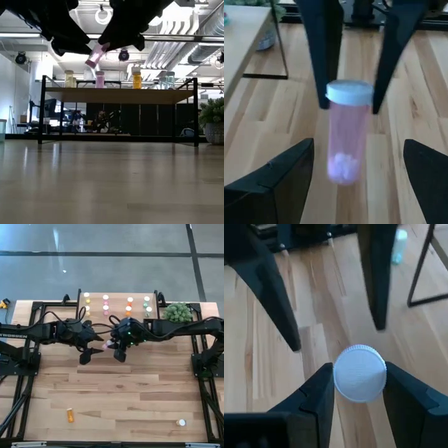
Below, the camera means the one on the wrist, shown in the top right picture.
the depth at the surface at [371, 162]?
12.4in.
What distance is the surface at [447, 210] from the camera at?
2.7in.
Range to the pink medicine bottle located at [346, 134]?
4.7in.
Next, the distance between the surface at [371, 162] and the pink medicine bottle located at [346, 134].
8.4in.
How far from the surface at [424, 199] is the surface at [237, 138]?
12.9in.
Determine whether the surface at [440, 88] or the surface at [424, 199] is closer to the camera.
The surface at [424, 199].
